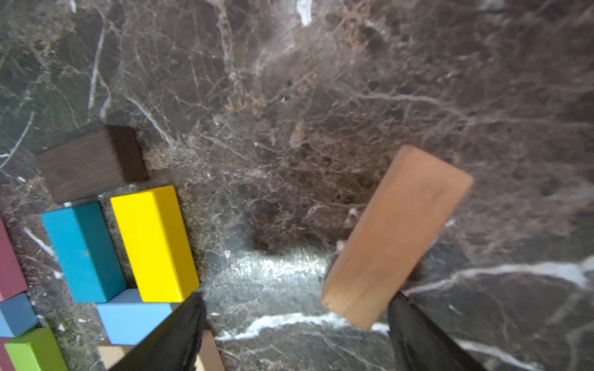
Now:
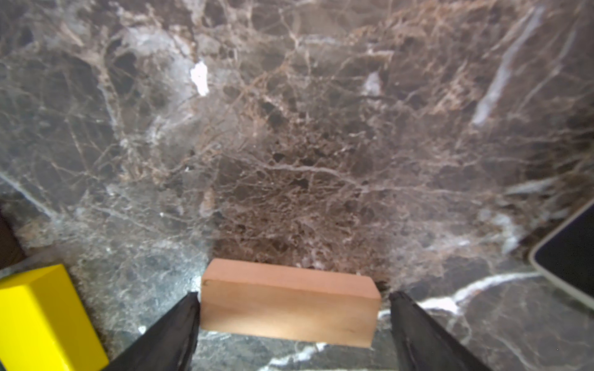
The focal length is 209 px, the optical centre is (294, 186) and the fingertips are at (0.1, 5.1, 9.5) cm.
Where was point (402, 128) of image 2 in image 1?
[529, 46]
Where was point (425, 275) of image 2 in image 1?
[541, 231]
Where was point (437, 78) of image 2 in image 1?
out of view
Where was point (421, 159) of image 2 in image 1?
[552, 83]
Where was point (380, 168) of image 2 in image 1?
[493, 96]
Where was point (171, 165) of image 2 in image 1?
[269, 96]
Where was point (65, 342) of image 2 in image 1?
[173, 248]
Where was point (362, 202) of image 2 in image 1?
[466, 136]
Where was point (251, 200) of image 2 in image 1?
[340, 132]
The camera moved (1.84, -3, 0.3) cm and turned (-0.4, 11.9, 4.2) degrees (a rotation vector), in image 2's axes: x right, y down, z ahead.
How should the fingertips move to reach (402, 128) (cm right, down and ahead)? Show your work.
In image 1: (529, 46)
Lens distortion: small
With the camera's turn undone = (529, 46) rotated by (0.4, -11.9, -4.2) degrees = (441, 55)
Parallax in y = 55 − 128 = -73 px
Pixels from centre = 55 − 186 = -131 px
Depth = (focal length × move down − pixels from centre × move ahead) ÷ parallax = (209 × (-3) − (-131) × 0.3) ÷ (-73) = (-627 − (-39.3)) ÷ (-73) = -587.7 ÷ (-73) = 8.1 cm
Right of the camera = (x − centre x) × depth ÷ focal length = (402 − 294) × 8.1 ÷ 209 = 4.2 cm
Down from the camera = (y − centre y) × depth ÷ focal length = (128 − 186) × 8.1 ÷ 209 = -2.2 cm
From the fingertips = (right, down, depth) − fingertips = (4.2, -2.2, 8.1) − (0.1, 5.1, 9.5) = (4.1, -7.3, -1.4) cm
If I closed now, would that point be between the fingertips? no
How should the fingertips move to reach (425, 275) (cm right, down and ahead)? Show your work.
In image 1: (541, 231)
Lens distortion: small
With the camera's turn undone = (541, 231) rotated by (0.4, -11.9, -4.2) degrees = (458, 208)
Parallax in y = 208 − 275 = -67 px
Pixels from centre = 208 − 186 = 22 px
Depth = (focal length × move down − pixels from centre × move ahead) ÷ parallax = (209 × (-3) − 22 × 0.3) ÷ (-67) = (-627 − 6.6) ÷ (-67) = -633.6 ÷ (-67) = 9.5 cm
Right of the camera ≈ 5.9 cm
Down from the camera ≈ 3.8 cm
From the fingertips = (right, down, depth) − fingertips = (5.9, 3.8, 9.5) − (0.1, 5.1, 9.5) = (5.8, -1.3, 0.0) cm
If I closed now, would that point be between the fingertips? no
